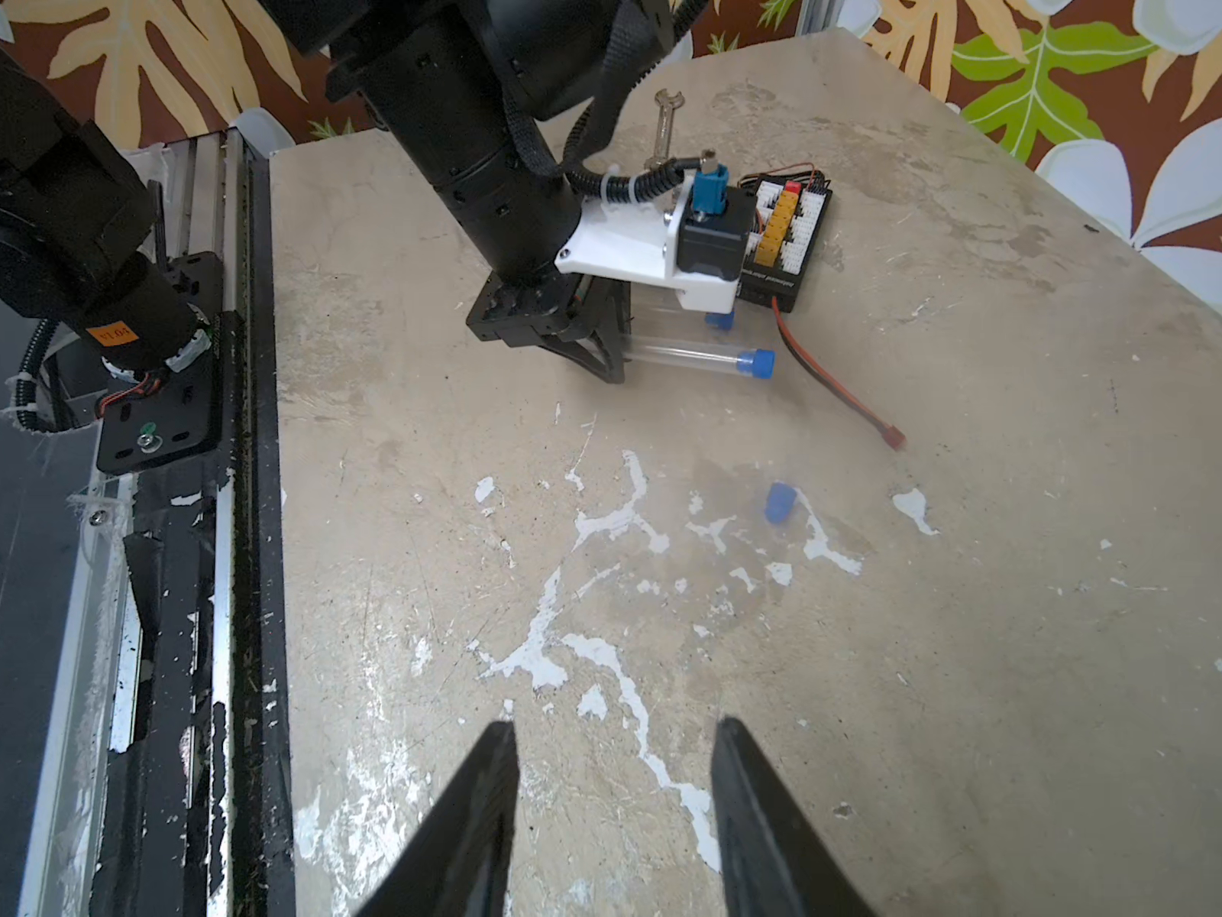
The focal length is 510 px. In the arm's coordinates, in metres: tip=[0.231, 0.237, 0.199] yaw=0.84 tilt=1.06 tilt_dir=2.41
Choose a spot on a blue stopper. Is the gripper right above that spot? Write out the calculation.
Blue stopper: at (780, 494)
Spot straight below the gripper: (612, 799)
Error right in the picture ≈ 0.102 m
Error up in the picture ≈ 0.149 m
Picture right, in the arm's axes = (cos(yaw), sin(yaw)) = (cos(0.84), sin(0.84)) = (0.667, 0.745)
Picture up, in the arm's axes = (-sin(yaw), cos(yaw)) = (-0.745, 0.667)
Move = error right × picture right + error up × picture up = 0.102 × (0.667, 0.745) + 0.149 × (-0.745, 0.667) = (-0.043, 0.175) m
Goal = tip + move = (0.231, 0.237) + (-0.043, 0.175) = (0.188, 0.412) m
Distance to move = √((-0.043)² + 0.175²) = 0.180 m
Lined up (within 0.02 m)? 0.180 ≥ 0.02, so no
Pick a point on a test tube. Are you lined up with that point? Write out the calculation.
Test tube: at (724, 358)
Spot straight below the gripper: (612, 799)
Error right in the picture ≈ 0.072 m
Error up in the picture ≈ 0.233 m
Picture right, in the arm's axes = (cos(yaw), sin(yaw)) = (cos(0.84), sin(0.84)) = (0.667, 0.745)
Picture up, in the arm's axes = (-sin(yaw), cos(yaw)) = (-0.745, 0.667)
Move = error right × picture right + error up × picture up = 0.072 × (0.667, 0.745) + 0.233 × (-0.745, 0.667) = (-0.126, 0.209) m
Goal = tip + move = (0.231, 0.237) + (-0.126, 0.209) = (0.105, 0.446) m
Distance to move = √((-0.126)² + 0.209²) = 0.244 m
Lined up (within 0.02 m)? 0.244 ≥ 0.02, so no
